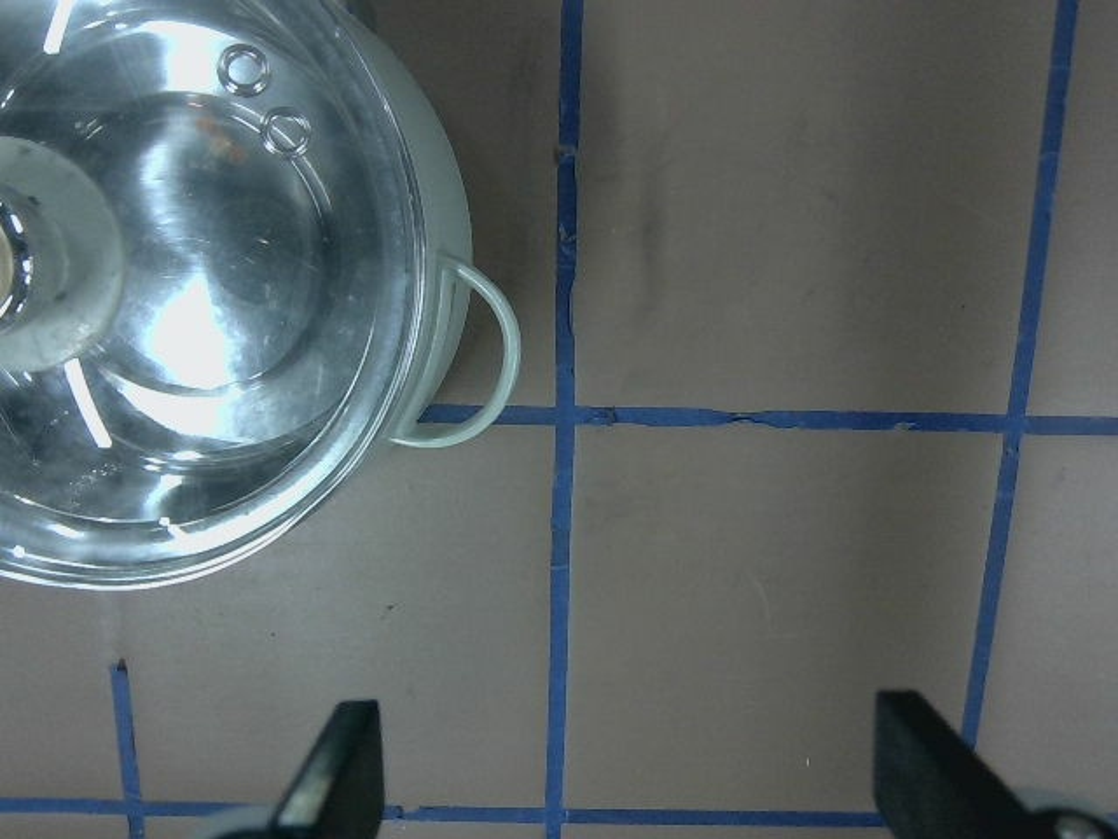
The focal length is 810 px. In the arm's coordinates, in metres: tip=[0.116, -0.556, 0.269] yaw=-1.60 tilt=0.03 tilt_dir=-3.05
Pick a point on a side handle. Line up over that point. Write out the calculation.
Side handle: at (510, 334)
Where the gripper would land: (584, 456)
Gap right in the image ≈ -0.028 m
Gap up in the image ≈ 0.069 m
Image right, in the arm's axes = (cos(yaw), sin(yaw)) = (cos(-1.60), sin(-1.60)) = (-0.029, -1.000)
Image up, in the arm's axes = (-sin(yaw), cos(yaw)) = (1.000, -0.029)
Move = gap right × image right + gap up × image up = -0.028 × (-0.029, -1.000) + 0.069 × (1.000, -0.029) = (0.070, 0.026) m
Target = tip + move = (0.116, -0.556) + (0.070, 0.026) = (0.186, -0.530) m
Length of the move = √(0.070² + 0.026²) = 0.075 m
Already lined up (within 0.02 m)? 0.075 ≥ 0.02, so no
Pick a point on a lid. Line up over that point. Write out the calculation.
Lid: at (208, 315)
Where the gripper would land: (584, 456)
Gap right in the image ≈ -0.171 m
Gap up in the image ≈ 0.079 m
Image right, in the arm's axes = (cos(yaw), sin(yaw)) = (cos(-1.60), sin(-1.60)) = (-0.029, -1.000)
Image up, in the arm's axes = (-sin(yaw), cos(yaw)) = (1.000, -0.029)
Move = gap right × image right + gap up × image up = -0.171 × (-0.029, -1.000) + 0.079 × (1.000, -0.029) = (0.084, 0.169) m
Target = tip + move = (0.116, -0.556) + (0.084, 0.169) = (0.200, -0.387) m
Length of the move = √(0.084² + 0.169²) = 0.189 m
Already lined up (within 0.02 m)? 0.189 ≥ 0.02, so no
